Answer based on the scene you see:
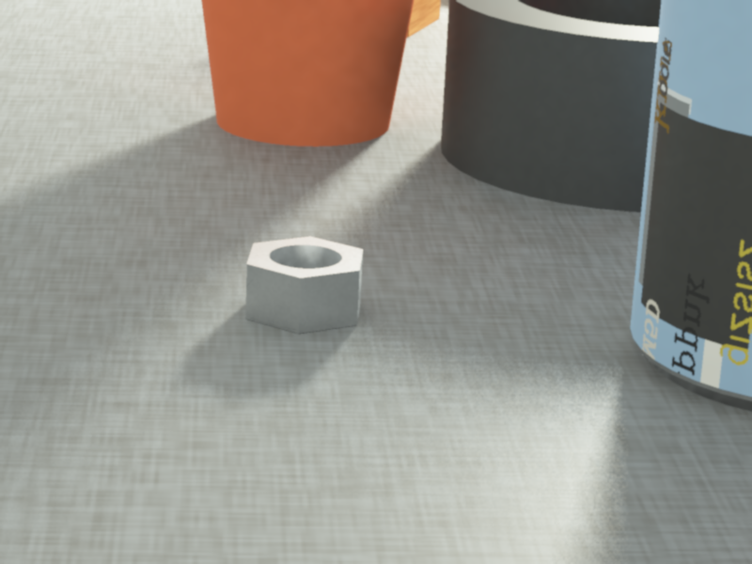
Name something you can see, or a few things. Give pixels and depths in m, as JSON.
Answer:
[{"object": "nut", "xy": [304, 285], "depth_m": 0.434}]

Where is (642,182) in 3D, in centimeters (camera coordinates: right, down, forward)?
(7.3, -2.7, 53.4)

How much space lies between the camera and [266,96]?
579 millimetres

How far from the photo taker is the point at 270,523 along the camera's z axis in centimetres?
35.0

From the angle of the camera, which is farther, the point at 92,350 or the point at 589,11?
the point at 589,11

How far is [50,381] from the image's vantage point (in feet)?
1.333

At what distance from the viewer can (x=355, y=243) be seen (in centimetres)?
50.0

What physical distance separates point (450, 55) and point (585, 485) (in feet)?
0.742

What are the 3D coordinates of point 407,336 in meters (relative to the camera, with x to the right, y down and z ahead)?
(0.007, 0.012, 0.440)

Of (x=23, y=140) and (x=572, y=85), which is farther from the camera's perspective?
(x=23, y=140)

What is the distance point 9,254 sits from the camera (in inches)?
18.92

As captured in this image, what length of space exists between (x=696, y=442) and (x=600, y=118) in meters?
0.158

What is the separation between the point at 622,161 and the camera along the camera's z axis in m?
0.533

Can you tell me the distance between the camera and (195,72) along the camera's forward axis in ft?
2.184

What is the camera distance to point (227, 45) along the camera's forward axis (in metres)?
0.580

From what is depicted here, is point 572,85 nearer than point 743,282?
No

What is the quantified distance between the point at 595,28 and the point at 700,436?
0.172m

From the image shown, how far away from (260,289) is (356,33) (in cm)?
15.3
